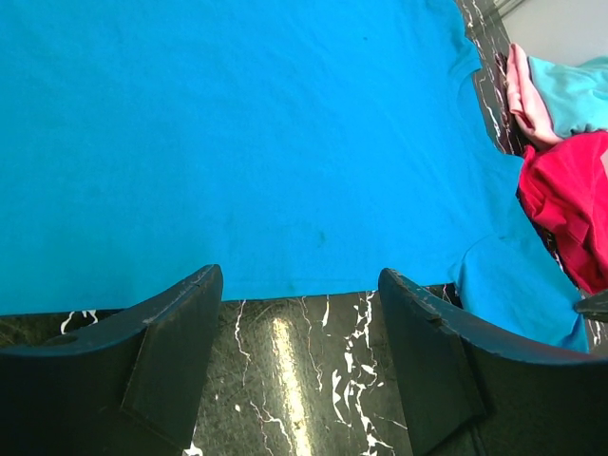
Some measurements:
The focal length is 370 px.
The spot at pixel (138,219) — depth in meters? Round it. -> 0.22
Which sits in front relative to the camera, the spot at pixel (30,203) or the spot at pixel (67,21)? -> spot at pixel (30,203)
Of the two, the spot at pixel (349,326) and the spot at pixel (157,360), which one is farther back? -> spot at pixel (349,326)
distance camera the spot at pixel (127,60)
Give it in meters. Round it. -> 0.24
